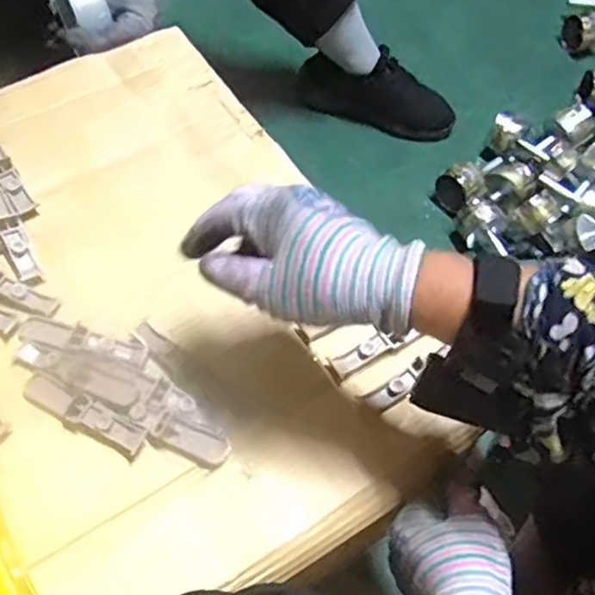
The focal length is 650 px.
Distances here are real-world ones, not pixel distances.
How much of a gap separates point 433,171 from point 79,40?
1.828 ft

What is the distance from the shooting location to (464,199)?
2.920ft

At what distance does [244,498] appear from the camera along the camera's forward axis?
434 millimetres

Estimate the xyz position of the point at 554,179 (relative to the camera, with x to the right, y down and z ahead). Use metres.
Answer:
(0.359, -0.163, 0.924)

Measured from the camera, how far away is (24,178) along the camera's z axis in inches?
22.09

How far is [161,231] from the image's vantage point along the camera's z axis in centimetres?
55.4

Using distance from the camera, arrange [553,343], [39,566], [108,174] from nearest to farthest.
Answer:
[553,343] → [39,566] → [108,174]

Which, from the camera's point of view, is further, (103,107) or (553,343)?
(103,107)

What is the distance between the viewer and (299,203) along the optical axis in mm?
353

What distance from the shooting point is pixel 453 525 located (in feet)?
1.340

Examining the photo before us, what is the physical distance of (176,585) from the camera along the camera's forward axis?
0.404 m

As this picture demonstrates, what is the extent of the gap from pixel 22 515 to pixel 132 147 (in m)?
0.344

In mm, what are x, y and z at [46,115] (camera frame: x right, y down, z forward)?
(-234, -168, 609)

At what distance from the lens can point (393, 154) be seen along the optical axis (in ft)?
3.341

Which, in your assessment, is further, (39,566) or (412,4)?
(412,4)

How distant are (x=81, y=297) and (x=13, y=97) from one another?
0.783ft

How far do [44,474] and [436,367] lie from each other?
0.267m

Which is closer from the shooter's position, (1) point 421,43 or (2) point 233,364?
(2) point 233,364

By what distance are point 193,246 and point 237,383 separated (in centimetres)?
11.2

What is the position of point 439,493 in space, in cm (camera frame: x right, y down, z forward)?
(9.7, 13.4, 43.6)

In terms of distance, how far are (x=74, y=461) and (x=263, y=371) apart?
0.471 feet

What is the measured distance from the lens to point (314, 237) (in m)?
0.350

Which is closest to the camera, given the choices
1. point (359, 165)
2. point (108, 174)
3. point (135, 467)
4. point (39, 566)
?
point (39, 566)
